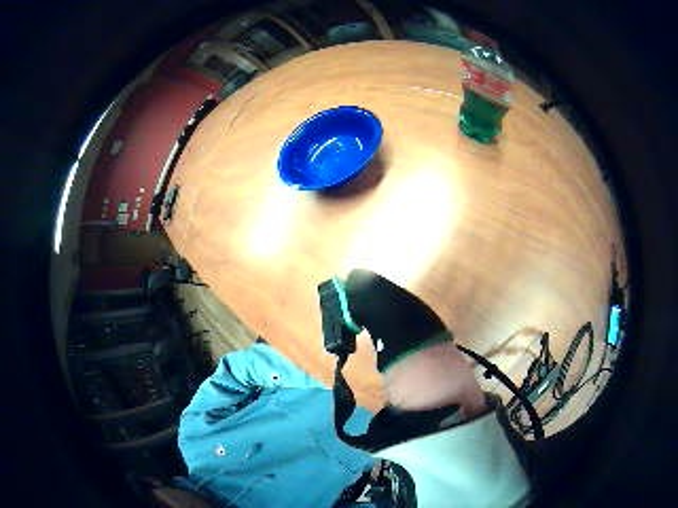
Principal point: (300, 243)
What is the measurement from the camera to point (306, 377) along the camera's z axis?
14.15 inches

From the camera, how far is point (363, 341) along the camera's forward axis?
22.7 cm

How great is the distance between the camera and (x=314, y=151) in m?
0.33
